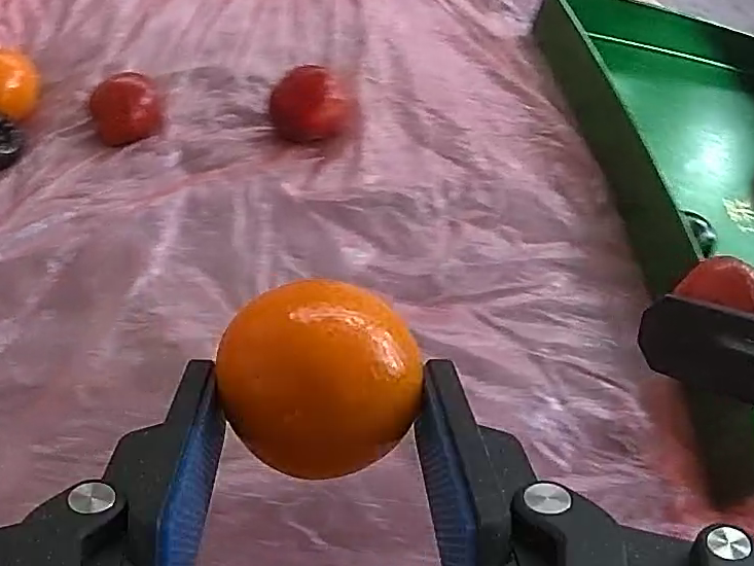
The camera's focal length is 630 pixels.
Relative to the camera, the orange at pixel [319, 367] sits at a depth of 10.0 cm.
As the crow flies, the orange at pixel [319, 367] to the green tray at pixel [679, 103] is 33.6 cm.
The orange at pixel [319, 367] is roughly 3.5 cm across.
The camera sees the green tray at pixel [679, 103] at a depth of 33.4 cm.
